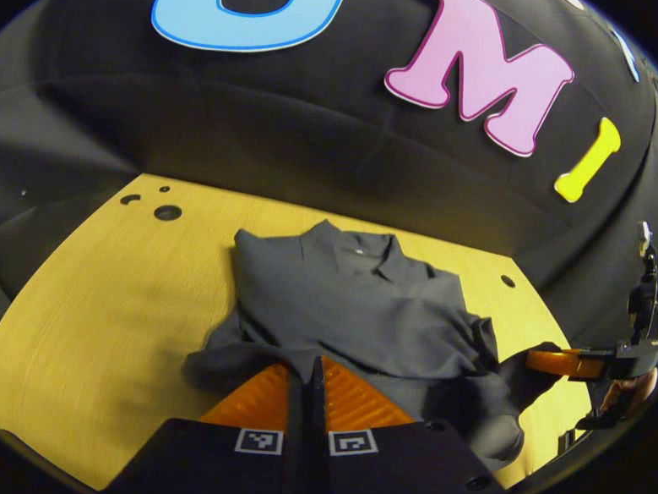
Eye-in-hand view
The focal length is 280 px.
The desk at pixel x=106, y=301 has a depth from the camera of 263 mm.
Pixel x=217, y=79 has a depth from the camera of 324 mm.
Pixel x=335, y=425 has a depth from the camera of 79 mm.
Pixel x=421, y=267 has a depth from the camera of 550 mm.
Pixel x=459, y=57 has a depth from the camera of 287 mm.
Pixel x=431, y=345 has a depth from the camera of 342 mm.
Measured from the camera, pixel x=176, y=314 is 294 mm away.
Pixel x=327, y=321 sits 318 mm from the camera.
